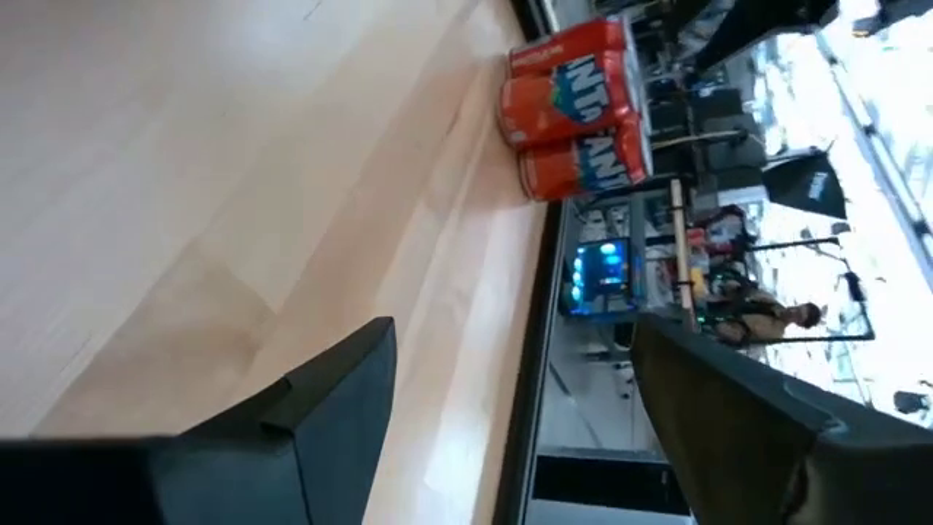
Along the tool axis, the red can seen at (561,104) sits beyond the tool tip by 38 cm.
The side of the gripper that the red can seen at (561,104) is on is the right.
